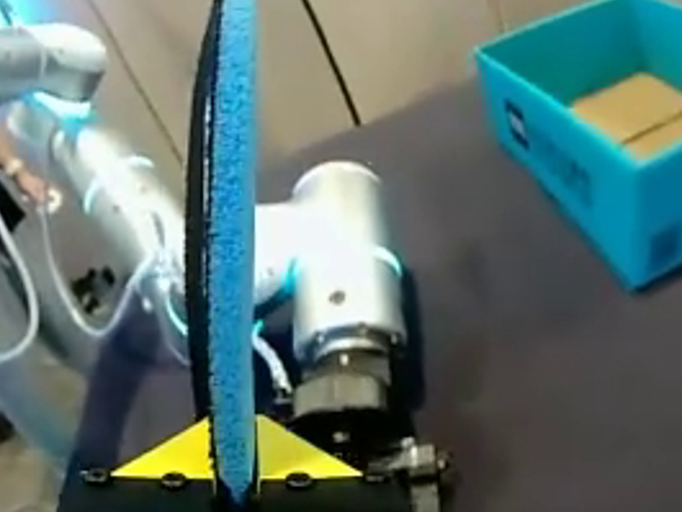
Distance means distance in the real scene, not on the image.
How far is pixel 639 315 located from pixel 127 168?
562 mm

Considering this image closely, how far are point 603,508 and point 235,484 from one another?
36.9 centimetres

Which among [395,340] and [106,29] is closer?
[395,340]

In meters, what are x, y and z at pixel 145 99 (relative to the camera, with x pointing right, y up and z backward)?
(-0.740, 0.605, -1.921)

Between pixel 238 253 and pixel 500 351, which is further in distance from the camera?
pixel 500 351

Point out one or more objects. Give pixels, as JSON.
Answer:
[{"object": "insole", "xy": [225, 207]}]

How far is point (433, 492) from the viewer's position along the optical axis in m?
0.365

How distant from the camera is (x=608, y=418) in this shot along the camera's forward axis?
401mm

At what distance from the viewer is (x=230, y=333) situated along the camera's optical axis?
8.7 cm

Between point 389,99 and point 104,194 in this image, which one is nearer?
point 104,194

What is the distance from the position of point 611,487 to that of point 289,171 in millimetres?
734

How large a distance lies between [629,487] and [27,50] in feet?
2.401

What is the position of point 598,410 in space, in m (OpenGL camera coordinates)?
(0.222, -0.130, -0.410)

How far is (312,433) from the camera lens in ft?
1.172

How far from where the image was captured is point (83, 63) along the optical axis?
1.983 ft

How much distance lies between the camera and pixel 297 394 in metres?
0.366

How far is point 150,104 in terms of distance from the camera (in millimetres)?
1931

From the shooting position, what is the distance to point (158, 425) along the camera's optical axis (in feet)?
1.859
